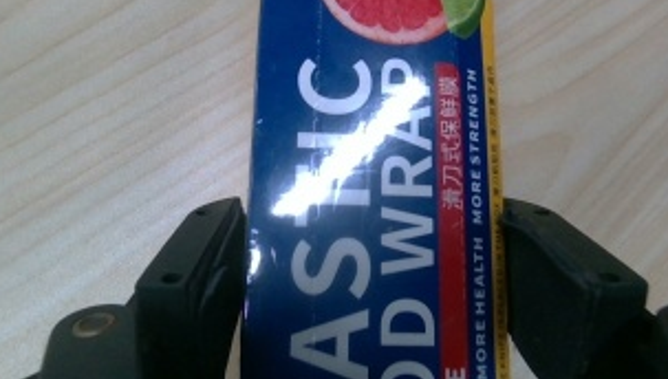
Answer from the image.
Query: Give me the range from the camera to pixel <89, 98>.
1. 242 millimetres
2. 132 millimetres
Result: 2. 132 millimetres
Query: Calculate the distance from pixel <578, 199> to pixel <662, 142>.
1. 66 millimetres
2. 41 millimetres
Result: 2. 41 millimetres
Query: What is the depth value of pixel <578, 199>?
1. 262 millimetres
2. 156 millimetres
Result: 2. 156 millimetres
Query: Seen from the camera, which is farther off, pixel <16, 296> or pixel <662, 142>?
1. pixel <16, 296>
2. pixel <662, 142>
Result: 2. pixel <662, 142>
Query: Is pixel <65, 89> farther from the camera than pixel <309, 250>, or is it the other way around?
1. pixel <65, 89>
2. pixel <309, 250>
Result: 1. pixel <65, 89>
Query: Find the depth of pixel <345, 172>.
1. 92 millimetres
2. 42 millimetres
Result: 1. 92 millimetres
